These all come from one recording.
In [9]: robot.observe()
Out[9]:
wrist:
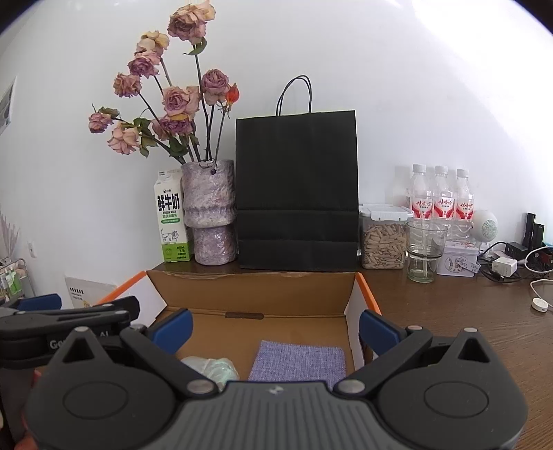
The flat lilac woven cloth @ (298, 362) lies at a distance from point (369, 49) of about 68.7 centimetres.
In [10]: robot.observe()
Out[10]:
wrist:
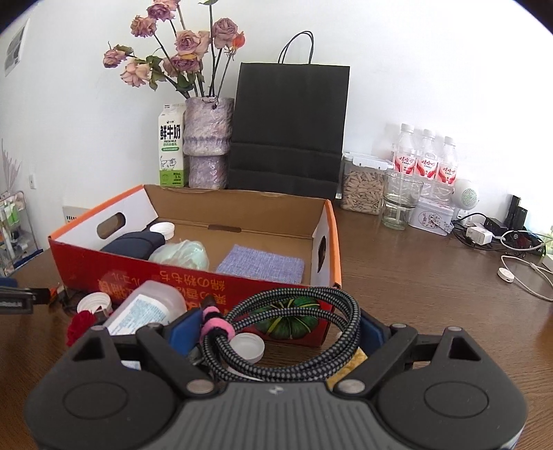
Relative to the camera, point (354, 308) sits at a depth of 11.9 centimetres.
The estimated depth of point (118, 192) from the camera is 83.3 centimetres.
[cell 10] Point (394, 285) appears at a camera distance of 32.3 centimetres.
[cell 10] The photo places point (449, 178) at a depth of 52.4 centimetres.
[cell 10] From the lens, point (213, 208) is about 42.0 centimetres away.
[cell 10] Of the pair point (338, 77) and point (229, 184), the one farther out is point (229, 184).
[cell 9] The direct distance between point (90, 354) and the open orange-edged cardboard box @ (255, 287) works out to 30.2 centimetres.
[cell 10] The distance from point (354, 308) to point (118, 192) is 99.7 centimetres.
